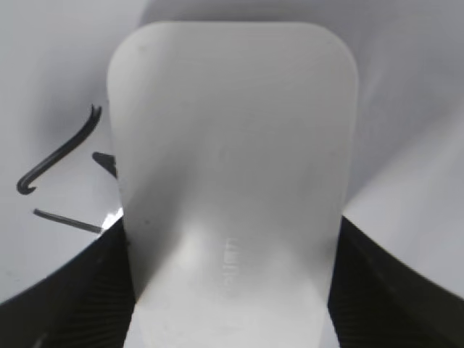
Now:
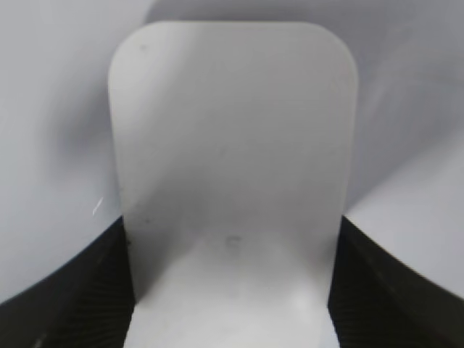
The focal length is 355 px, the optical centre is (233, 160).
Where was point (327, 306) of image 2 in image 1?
on the gripper
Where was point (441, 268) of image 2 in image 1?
hidden
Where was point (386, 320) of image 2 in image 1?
on the gripper
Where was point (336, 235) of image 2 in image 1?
on the gripper
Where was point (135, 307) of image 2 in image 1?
moved
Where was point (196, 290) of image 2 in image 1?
hidden
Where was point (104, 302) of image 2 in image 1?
on the gripper
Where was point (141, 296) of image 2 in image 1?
moved
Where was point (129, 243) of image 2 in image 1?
on the gripper
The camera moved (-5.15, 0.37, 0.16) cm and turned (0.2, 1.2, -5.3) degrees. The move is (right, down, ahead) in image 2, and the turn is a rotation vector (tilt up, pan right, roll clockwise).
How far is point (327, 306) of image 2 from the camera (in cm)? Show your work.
Match in image 1: it moves with the camera, so can't triangulate
Estimated depth ≈ 11.1 cm
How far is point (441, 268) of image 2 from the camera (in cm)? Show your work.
Match in image 1: hidden, so can't triangulate
Estimated depth ≈ 16.6 cm
